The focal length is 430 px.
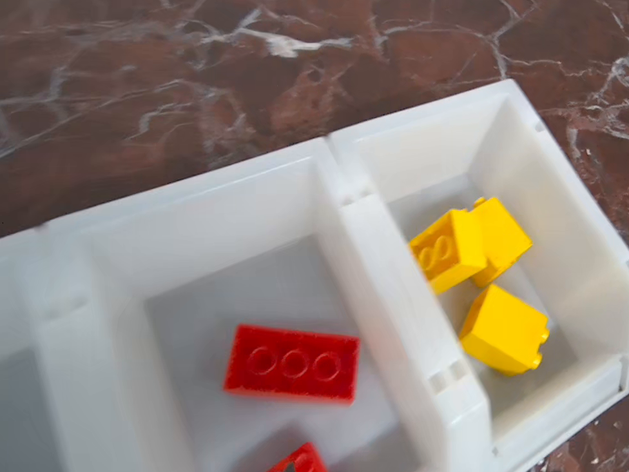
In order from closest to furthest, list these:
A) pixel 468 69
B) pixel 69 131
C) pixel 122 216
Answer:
pixel 122 216, pixel 69 131, pixel 468 69

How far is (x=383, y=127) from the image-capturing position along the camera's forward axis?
0.23 metres

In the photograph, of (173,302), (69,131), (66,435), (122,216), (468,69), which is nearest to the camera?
(66,435)

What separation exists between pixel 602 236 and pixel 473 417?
11.6 centimetres

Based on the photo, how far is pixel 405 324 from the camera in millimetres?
184

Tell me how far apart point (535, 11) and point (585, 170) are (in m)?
0.17

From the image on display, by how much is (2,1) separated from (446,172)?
1.071ft

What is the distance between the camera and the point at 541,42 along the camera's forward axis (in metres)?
0.37

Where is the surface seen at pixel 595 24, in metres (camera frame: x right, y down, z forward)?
(0.277, -0.197, 0.384)

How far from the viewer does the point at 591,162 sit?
1.035 ft

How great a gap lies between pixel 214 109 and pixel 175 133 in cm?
3.1

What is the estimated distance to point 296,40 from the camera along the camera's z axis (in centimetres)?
36.0

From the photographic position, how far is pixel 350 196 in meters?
0.21

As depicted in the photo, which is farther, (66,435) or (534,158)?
(534,158)

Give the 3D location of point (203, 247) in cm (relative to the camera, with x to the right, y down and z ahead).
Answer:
(-5.3, 0.6, 24.6)

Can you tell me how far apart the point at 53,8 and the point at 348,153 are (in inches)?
10.49

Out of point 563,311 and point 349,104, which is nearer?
point 563,311

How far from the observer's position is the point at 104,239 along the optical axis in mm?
207

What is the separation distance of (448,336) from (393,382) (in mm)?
55

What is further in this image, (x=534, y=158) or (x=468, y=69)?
(x=468, y=69)

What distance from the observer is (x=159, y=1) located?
37.1 cm

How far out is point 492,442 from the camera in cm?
17.9

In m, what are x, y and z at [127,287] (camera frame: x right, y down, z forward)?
(-0.088, 0.024, 0.244)
